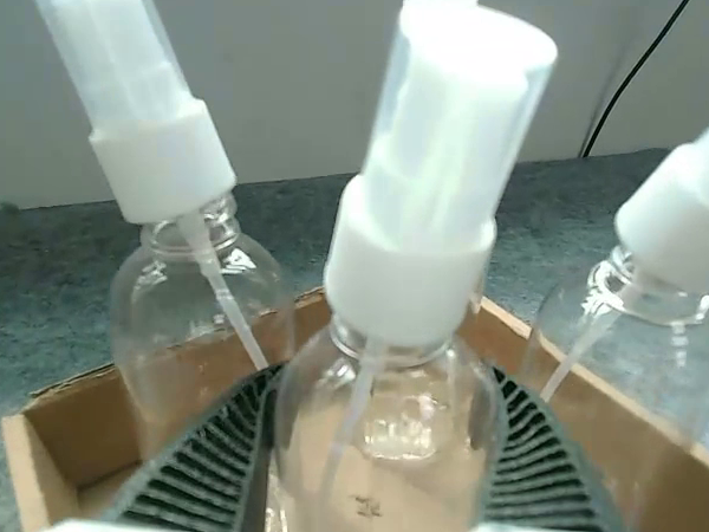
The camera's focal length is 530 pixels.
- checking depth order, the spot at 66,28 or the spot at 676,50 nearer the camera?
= spot at 66,28
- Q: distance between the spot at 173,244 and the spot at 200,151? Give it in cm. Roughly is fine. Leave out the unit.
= 2
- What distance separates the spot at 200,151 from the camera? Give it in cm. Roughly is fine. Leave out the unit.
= 10
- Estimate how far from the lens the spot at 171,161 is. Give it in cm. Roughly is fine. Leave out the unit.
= 9
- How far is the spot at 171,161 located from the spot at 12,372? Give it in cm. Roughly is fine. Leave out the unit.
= 17
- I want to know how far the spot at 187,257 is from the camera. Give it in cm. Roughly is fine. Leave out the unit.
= 10
